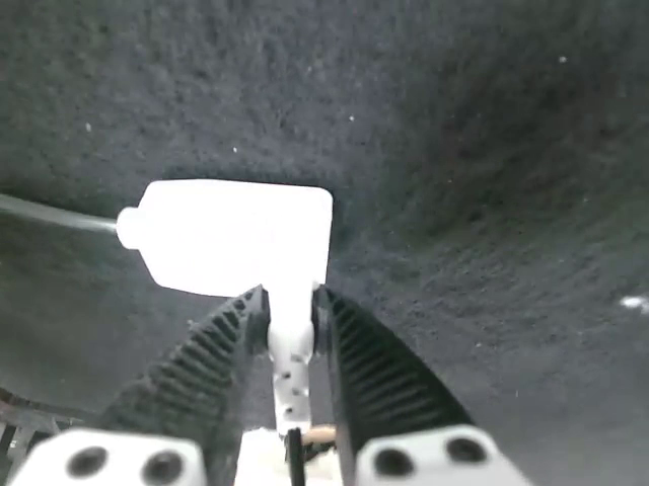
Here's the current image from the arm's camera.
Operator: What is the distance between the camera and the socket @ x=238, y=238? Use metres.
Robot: 0.127 m
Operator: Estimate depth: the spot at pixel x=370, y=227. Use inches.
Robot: 5.1 in
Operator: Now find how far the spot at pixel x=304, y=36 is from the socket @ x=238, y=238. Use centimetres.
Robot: 5.7 cm
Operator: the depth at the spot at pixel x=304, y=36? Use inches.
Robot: 3.6 in
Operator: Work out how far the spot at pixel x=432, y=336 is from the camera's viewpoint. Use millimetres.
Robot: 171 mm
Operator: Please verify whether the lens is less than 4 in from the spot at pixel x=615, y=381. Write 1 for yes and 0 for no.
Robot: 0
